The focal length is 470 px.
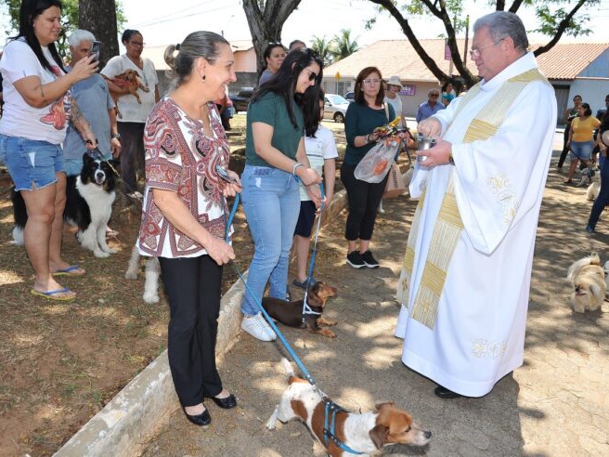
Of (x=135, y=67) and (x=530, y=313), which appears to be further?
(x=135, y=67)

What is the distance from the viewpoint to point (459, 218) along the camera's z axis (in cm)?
309

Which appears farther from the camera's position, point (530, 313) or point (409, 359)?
point (530, 313)

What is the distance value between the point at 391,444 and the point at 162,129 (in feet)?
6.64

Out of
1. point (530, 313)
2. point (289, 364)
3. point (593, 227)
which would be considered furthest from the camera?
point (593, 227)

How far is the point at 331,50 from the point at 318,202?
58334 mm

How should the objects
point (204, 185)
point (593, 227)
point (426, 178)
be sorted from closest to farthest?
point (204, 185), point (426, 178), point (593, 227)

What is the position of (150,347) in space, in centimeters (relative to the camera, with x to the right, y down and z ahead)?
(-115, 89, 346)

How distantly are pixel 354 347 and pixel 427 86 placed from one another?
3964 cm

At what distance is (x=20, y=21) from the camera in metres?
3.22

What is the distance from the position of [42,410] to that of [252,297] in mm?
1656

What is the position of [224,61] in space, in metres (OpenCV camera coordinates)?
(-0.40, -0.82, 2.29)

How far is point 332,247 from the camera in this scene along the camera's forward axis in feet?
20.4

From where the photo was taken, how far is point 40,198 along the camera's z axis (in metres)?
3.40

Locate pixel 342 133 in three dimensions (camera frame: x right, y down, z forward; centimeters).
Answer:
(163, -416, 2050)

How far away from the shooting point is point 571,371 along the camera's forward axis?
375 centimetres

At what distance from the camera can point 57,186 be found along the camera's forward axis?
3809mm

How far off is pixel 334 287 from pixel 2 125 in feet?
10.3

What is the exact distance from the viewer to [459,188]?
9.98 ft

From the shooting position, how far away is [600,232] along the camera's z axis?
25.1 ft

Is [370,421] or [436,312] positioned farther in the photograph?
[436,312]

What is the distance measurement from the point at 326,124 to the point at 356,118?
785 inches

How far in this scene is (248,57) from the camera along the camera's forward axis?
51891mm
